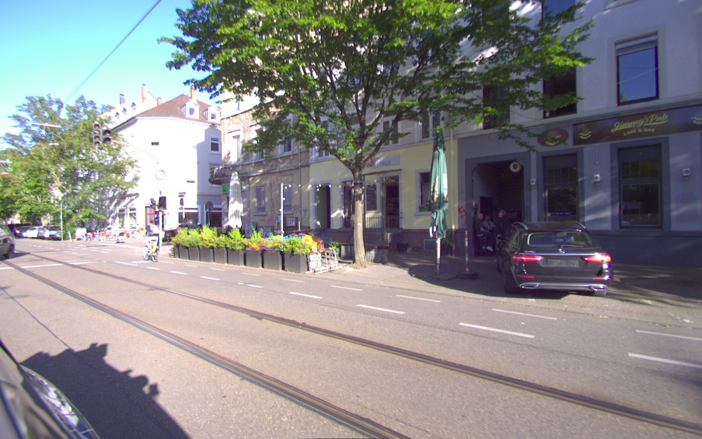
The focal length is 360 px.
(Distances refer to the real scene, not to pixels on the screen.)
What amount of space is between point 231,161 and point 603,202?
71.4ft

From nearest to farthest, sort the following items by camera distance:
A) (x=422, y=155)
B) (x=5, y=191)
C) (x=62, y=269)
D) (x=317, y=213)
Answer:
(x=62, y=269) < (x=422, y=155) < (x=317, y=213) < (x=5, y=191)

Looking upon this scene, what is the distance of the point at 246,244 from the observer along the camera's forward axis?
13.6 meters

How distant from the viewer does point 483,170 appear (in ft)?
50.8

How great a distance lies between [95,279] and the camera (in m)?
9.93

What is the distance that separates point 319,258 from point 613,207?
9398 millimetres

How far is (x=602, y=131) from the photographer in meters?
11.5

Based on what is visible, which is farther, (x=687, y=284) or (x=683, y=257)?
(x=683, y=257)

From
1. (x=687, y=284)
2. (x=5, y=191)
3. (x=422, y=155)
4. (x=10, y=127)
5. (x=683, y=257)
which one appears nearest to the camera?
(x=687, y=284)

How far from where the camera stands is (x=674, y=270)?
30.1ft

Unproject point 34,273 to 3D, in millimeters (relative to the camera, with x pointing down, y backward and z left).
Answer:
(1692, -11430, 9737)

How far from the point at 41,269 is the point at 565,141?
17.2 m

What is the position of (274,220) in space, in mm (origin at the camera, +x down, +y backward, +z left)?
(113, -21975, 4268)

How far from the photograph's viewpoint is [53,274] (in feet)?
36.6

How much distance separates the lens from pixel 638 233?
36.0ft

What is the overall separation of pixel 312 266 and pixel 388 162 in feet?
24.0

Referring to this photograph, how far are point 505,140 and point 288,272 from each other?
914cm

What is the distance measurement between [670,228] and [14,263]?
23.5 m

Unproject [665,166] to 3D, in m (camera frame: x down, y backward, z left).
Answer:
(-1.46, -10.60, -9.31)

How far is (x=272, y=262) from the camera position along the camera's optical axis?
12.1 m

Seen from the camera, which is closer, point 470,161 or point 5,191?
point 470,161

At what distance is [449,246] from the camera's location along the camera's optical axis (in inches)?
574

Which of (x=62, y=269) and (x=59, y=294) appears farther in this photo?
(x=62, y=269)
